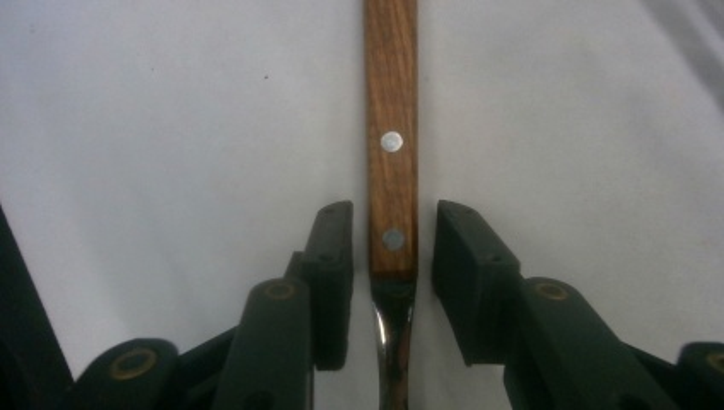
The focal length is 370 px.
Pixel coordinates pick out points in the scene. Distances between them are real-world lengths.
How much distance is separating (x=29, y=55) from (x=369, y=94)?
12.1 centimetres

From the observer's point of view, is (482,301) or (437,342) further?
(437,342)

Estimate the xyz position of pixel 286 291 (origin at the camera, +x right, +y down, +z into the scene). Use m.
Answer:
(-0.014, 0.016, 0.067)

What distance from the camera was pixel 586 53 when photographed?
0.11m

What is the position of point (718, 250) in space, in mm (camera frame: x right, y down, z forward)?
(101, 13, 105)

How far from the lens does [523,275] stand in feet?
0.36

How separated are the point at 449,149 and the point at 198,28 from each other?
92 mm

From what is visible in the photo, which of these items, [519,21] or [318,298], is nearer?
[318,298]

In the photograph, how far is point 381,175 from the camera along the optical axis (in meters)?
0.10

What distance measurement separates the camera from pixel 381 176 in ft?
0.34

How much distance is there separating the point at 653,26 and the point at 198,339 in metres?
0.17

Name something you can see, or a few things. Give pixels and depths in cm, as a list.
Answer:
- riveted wooden handle [391, 103]: 10.5 cm

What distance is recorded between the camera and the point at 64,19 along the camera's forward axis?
0.13 metres

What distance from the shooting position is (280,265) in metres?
0.12

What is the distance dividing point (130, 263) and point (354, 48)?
10.0cm

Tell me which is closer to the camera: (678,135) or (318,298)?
(318,298)

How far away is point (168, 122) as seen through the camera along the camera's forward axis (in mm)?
122

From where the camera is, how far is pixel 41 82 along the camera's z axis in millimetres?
127
